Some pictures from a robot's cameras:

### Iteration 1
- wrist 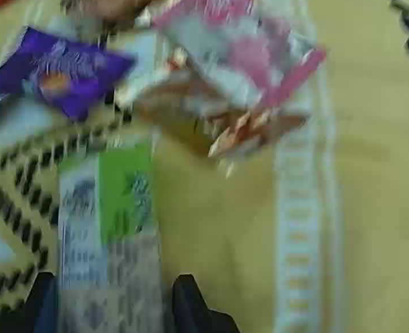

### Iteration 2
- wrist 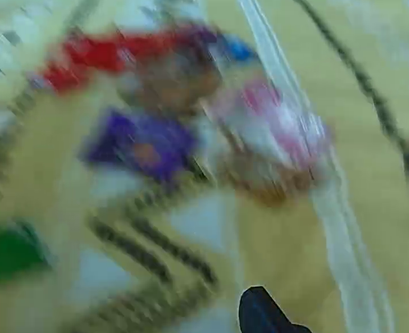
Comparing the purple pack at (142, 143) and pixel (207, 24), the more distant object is pixel (207, 24).
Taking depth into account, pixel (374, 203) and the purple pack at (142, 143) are 0.173 meters apart.
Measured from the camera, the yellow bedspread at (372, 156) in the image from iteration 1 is 0.156 meters away.
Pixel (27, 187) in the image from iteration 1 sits 0.151 meters from the camera.
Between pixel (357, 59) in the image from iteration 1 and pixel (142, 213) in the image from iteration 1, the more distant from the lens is pixel (357, 59) in the image from iteration 1.
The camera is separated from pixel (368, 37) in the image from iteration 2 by 0.408 meters.
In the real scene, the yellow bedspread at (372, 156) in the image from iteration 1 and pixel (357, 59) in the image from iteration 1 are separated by 0.061 meters, point to point.
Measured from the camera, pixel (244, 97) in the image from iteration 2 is 0.274 meters away.
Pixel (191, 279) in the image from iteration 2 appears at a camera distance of 0.178 meters.
